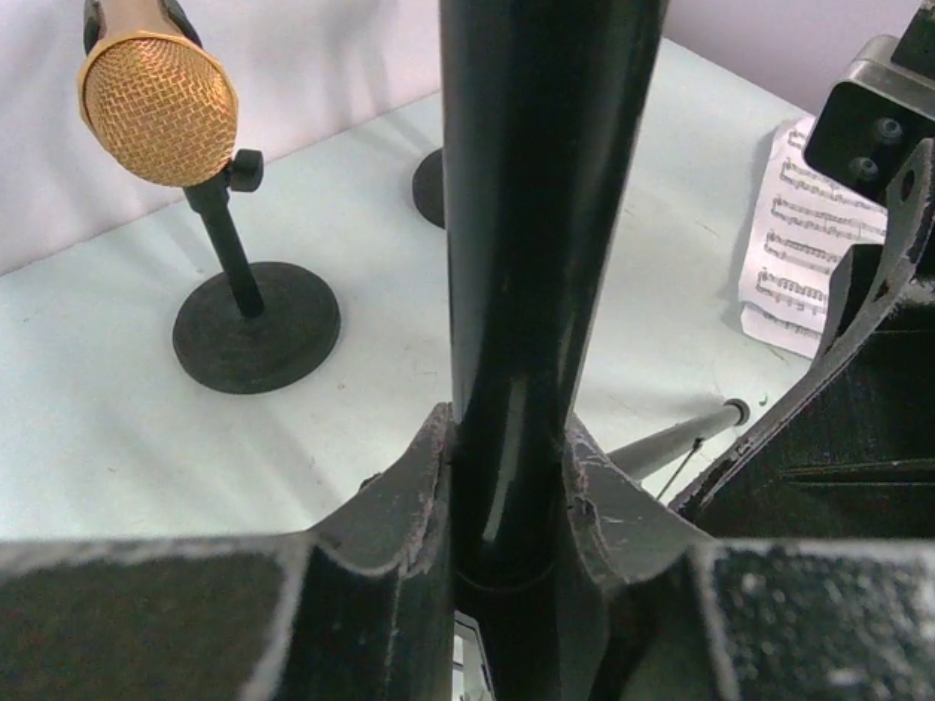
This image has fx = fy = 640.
For the round-based holder seen at 246,354 versus the tan microphone in the camera frame, the vertical direction is down.
In the image, the sideways direction toward the tan microphone for the gripper is left.
To be in the horizontal centre of the wrist-camera image, the round-based holder seen at 246,354 would need to be nudged to the right.
With the round-based holder seen at 246,354 as reference, camera depth of the tan microphone: closer.
